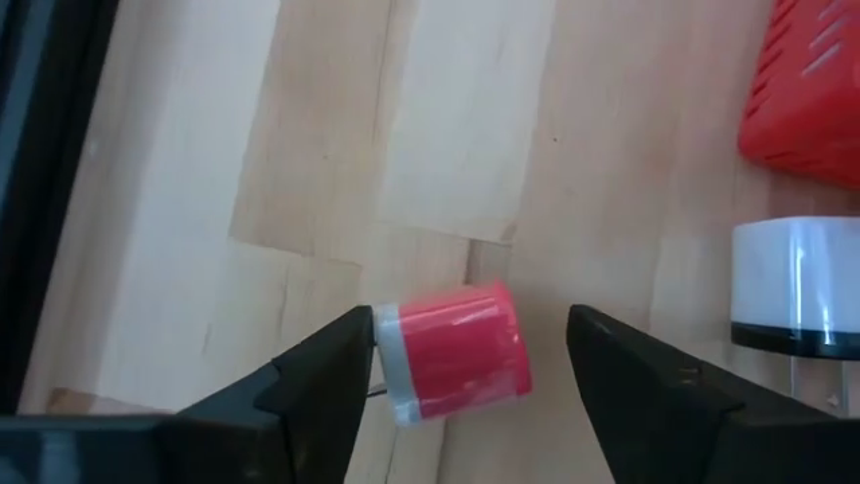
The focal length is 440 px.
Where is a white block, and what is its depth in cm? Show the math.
Position in the image: (800, 285)
Edges: (795, 217), (795, 355)
Span in pixels = 355 - 217 = 138 px
Actual span ≈ 3.4 cm
Distance = focal length · actual span / span in pixels = 440 · 3.4 / 138 = 10.8 cm
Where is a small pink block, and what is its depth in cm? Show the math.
Position in the image: (454, 351)
Edges: (383, 368), (520, 336)
Span in pixels = √((520 - 383)² + (368 - 336)²) = 141 px
Actual span ≈ 3.3 cm
Distance = focal length · actual span / span in pixels = 440 · 3.3 / 141 = 10.3 cm
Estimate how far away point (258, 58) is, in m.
0.14
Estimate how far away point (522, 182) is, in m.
0.13
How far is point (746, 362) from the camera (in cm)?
12.6
